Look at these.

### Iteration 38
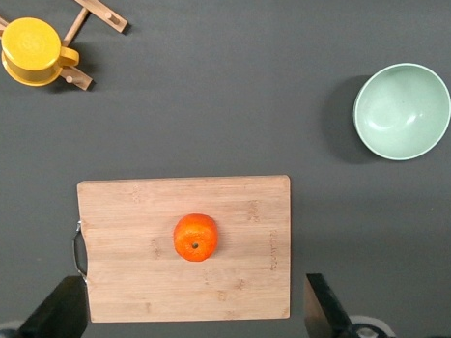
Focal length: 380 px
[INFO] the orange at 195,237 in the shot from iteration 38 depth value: 53.6 centimeters

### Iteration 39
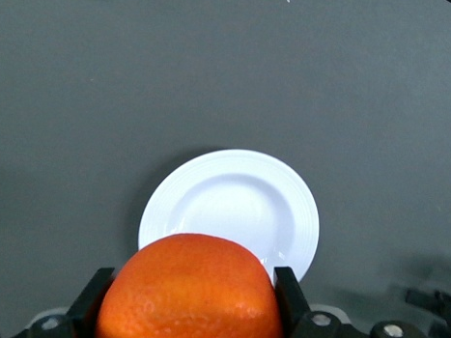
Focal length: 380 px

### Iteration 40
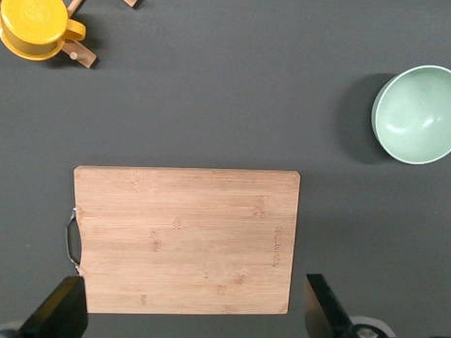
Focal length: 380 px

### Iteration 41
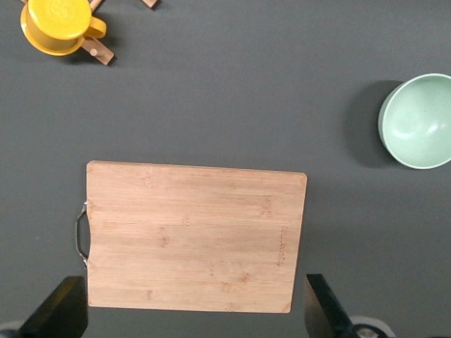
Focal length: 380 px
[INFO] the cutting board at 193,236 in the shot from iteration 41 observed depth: 58.4 centimeters
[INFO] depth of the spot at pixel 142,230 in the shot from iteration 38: 59.4 centimeters
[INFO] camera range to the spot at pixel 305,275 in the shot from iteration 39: 51.7 centimeters
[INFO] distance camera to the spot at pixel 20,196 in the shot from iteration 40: 55.3 centimeters
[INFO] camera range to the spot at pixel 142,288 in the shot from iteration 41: 60.1 centimeters
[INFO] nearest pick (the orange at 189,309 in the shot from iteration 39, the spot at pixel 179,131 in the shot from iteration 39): the orange at 189,309 in the shot from iteration 39
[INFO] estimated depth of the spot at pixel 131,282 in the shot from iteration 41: 59.7 centimeters
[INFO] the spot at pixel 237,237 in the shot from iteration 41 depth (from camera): 58.9 centimeters
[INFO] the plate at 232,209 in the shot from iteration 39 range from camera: 46.0 centimeters
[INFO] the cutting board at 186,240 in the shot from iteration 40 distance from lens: 57.4 centimeters
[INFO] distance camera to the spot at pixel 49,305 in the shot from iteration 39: 47.2 centimeters
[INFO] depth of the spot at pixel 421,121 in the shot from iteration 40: 54.8 centimeters
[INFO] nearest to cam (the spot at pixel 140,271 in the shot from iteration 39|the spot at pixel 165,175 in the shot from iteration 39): the spot at pixel 140,271 in the shot from iteration 39
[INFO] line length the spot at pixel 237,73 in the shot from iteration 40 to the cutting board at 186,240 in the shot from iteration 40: 26.1 centimeters
